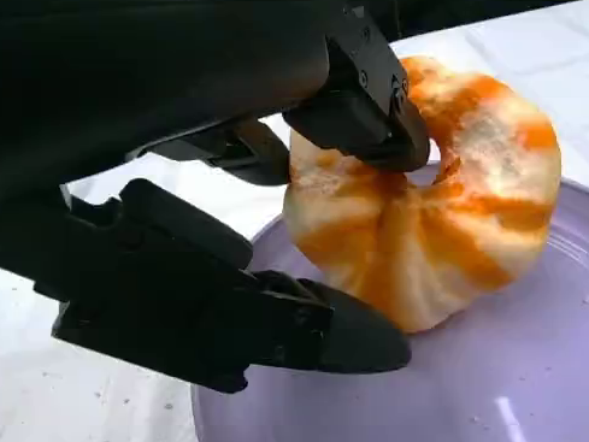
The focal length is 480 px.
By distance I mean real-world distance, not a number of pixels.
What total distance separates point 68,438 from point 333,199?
15.5 centimetres

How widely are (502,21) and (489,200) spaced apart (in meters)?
0.38

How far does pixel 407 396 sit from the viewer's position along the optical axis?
0.597ft

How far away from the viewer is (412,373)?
18.9cm

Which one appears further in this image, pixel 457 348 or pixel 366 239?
pixel 457 348

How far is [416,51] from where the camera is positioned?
42.7 centimetres

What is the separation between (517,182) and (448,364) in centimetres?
8.6

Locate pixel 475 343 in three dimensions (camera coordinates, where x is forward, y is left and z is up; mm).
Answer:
(191, -75, -51)

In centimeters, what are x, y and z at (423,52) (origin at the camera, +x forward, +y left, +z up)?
(42.2, -11.7, 15.4)

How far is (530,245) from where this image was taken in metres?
0.14

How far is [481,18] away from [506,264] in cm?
61.5

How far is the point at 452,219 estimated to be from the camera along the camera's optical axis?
0.14 metres

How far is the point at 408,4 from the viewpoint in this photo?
0.62 metres

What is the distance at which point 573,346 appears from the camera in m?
0.18

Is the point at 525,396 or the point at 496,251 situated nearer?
the point at 496,251

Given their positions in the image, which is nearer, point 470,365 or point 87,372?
point 470,365

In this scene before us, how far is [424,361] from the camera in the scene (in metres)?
0.19
